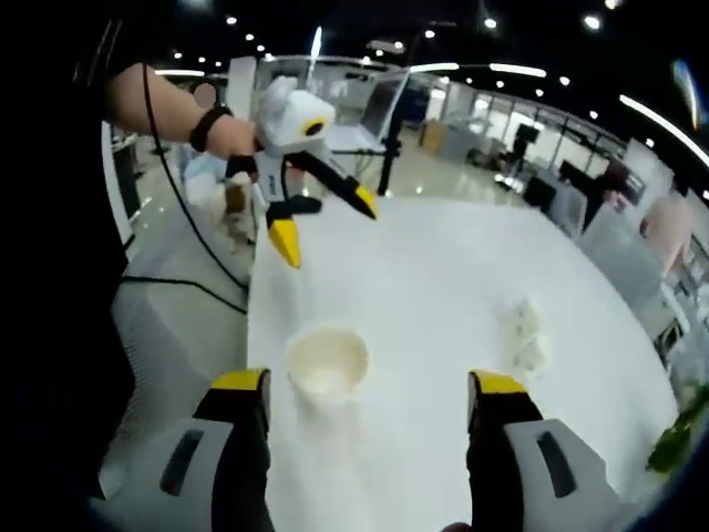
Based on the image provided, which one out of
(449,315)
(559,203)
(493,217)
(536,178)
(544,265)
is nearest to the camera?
(449,315)

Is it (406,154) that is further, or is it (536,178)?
(406,154)

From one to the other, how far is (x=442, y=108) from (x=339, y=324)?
6.130 metres

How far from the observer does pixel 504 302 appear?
0.420 meters

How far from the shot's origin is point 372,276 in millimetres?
426

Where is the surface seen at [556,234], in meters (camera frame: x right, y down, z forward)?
(0.843, -0.158, 0.786)

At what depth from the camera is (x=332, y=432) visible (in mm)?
220

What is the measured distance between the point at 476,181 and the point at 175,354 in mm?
4946

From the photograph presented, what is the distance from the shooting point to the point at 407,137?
17.382 ft

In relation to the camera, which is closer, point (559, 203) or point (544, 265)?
point (544, 265)

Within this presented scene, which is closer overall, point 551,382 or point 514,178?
point 551,382

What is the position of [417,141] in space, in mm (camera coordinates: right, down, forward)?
(1282, -3265, 5249)

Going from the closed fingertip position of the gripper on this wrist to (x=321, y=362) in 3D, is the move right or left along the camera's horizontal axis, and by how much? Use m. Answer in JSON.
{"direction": "left", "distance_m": 0.053}

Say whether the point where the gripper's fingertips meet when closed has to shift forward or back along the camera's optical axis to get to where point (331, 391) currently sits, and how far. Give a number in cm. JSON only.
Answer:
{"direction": "forward", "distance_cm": 4.3}

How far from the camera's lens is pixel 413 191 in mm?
3089

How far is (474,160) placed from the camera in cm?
465.2

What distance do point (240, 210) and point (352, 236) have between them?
1609 mm

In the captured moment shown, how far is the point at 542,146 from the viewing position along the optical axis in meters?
3.601

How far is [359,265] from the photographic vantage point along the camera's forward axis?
1.456 feet

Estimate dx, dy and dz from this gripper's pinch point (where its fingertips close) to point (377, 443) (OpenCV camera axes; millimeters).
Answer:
(1, 142, 87)

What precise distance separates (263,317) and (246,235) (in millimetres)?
1648

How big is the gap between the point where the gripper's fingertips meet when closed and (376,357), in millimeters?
189

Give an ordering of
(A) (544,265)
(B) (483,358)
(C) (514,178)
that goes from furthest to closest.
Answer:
(C) (514,178) → (A) (544,265) → (B) (483,358)

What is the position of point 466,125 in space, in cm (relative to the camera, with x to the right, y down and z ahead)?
(238.2, -342.5, 446.5)

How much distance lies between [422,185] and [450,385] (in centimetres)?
342.4

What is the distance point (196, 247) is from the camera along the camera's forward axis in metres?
0.273

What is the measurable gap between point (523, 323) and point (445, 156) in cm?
549.1
